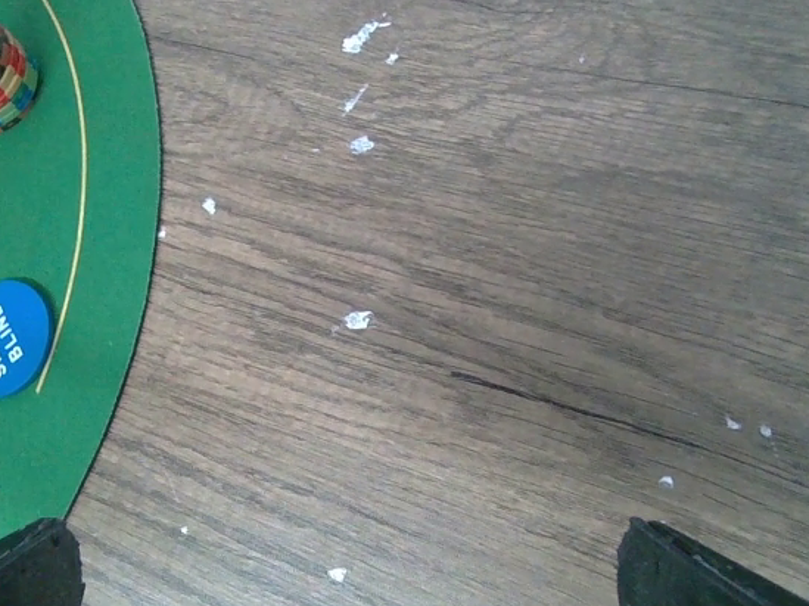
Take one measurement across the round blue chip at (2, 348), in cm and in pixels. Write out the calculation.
True size ≈ 4.9 cm
Opposite edges: (2, 282), (2, 397)
Apparent size = 397 − 282 = 115 px
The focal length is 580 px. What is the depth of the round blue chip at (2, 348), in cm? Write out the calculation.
Depth = focal length × true size / apparent size = 580 × 4.9 / 115 = 24.7 cm
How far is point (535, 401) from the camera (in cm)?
18.1
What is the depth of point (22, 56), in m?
0.250
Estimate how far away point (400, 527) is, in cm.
18.6
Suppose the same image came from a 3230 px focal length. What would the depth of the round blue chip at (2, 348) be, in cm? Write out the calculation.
Depth = focal length × true size / apparent size = 3230 × 4.9 / 115 = 137.6 cm
